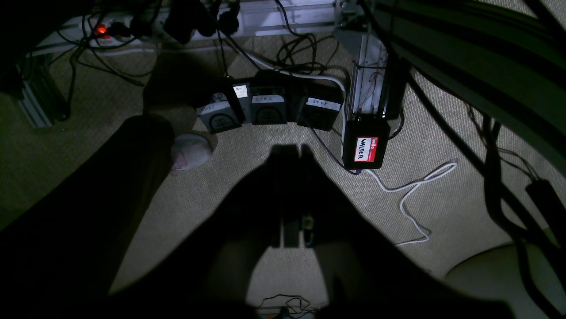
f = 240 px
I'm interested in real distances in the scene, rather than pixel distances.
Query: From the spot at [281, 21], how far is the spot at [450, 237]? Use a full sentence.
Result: The vector from the spot at [281, 21] to the spot at [450, 237] has a length of 97.7 centimeters.
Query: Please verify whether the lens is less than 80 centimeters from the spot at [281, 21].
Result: Yes
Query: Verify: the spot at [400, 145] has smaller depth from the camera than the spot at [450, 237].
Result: Yes
